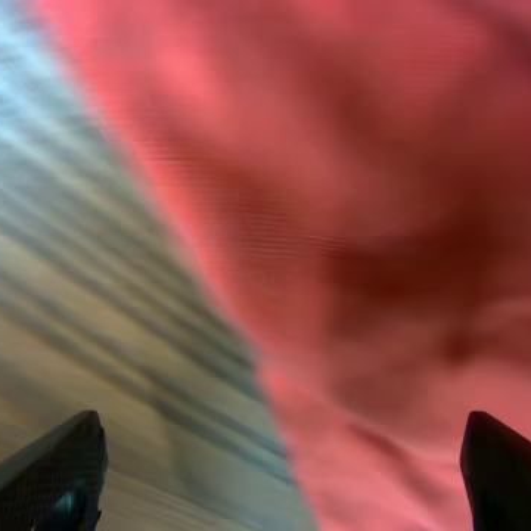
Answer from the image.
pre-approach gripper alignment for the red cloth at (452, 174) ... right: 3 centimeters and up: 5 centimeters
